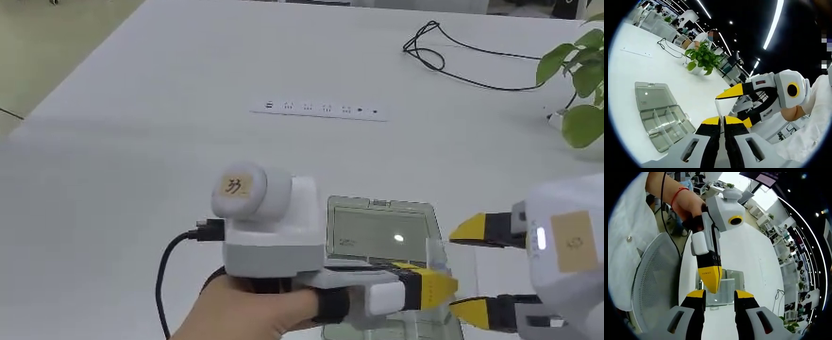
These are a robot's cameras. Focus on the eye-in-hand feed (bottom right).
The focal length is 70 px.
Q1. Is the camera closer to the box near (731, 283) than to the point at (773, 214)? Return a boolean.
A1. True

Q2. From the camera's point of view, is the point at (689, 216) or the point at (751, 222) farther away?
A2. point at (751, 222)

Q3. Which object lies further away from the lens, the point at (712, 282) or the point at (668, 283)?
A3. point at (668, 283)

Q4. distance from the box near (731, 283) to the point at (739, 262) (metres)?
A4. 0.16

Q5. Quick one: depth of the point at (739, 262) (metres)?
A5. 0.45

